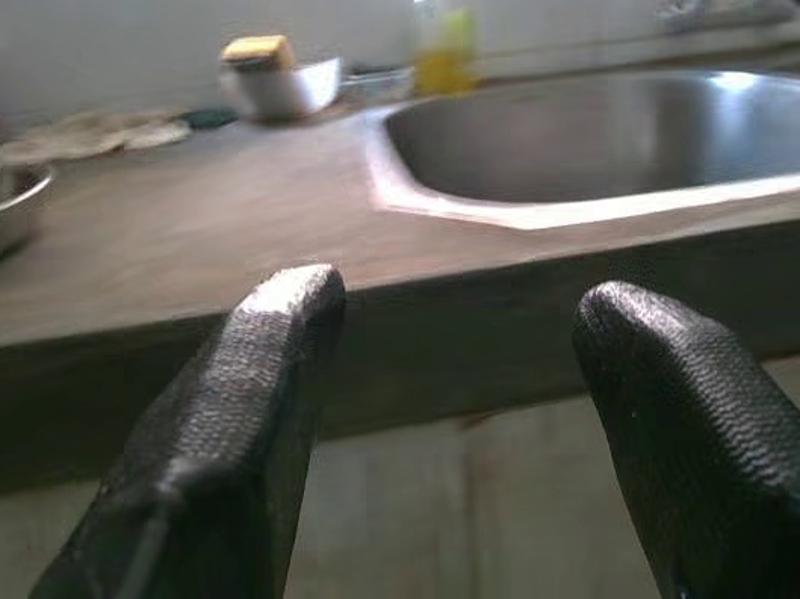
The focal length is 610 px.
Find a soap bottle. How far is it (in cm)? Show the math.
Pixel: (442, 12)
Opposite edges: (415, 9), (469, 9)
Size in pixels = 469 - 415 = 54 px
Physical size ≈ 6.5 cm
Depth = focal length × physical size / size in pixels = 610 × 6.5 / 54 = 73.4 cm
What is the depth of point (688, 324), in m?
0.080
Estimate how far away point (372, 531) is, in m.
0.354
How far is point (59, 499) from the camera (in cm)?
29.9
